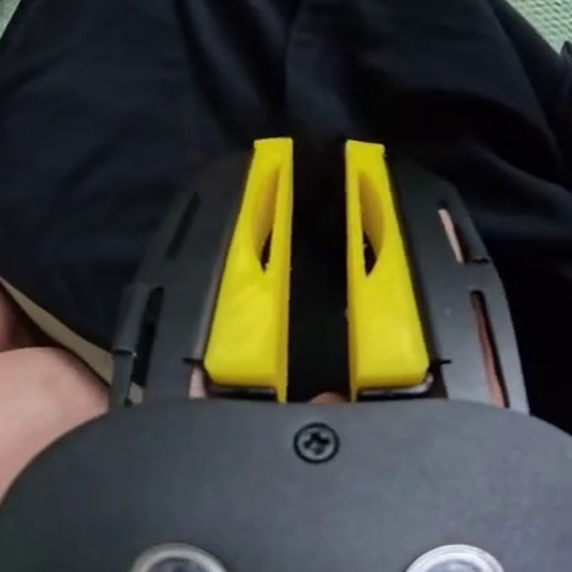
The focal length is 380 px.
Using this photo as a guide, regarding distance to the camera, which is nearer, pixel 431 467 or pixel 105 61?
pixel 431 467

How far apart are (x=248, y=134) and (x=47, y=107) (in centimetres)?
15.2

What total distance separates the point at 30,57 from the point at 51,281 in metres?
0.182

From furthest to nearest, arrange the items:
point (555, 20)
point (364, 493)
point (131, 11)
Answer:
1. point (131, 11)
2. point (555, 20)
3. point (364, 493)

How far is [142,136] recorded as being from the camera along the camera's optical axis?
0.204m

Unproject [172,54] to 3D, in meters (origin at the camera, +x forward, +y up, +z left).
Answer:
(0.205, 0.143, 0.079)

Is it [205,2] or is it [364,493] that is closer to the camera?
[364,493]

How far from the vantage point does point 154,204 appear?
0.654 feet

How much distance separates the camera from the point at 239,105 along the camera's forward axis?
0.193 meters

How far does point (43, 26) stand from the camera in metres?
0.224

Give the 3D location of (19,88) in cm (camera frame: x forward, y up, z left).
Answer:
(20.9, 12.3, 20.0)

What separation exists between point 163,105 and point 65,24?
0.447 ft

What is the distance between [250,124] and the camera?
190 mm

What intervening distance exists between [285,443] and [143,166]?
0.189 meters

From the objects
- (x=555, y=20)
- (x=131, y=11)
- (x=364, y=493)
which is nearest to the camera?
(x=364, y=493)

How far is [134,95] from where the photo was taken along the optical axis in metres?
0.207

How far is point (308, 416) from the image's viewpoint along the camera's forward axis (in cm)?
5.8

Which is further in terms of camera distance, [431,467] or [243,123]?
[243,123]

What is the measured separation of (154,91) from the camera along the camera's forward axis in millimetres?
205

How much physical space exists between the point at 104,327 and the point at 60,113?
0.142m

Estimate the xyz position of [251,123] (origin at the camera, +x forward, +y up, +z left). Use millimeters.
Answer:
(189, 86, 20)

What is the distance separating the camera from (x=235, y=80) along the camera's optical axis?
0.636 feet

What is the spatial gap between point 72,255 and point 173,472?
7.63 inches
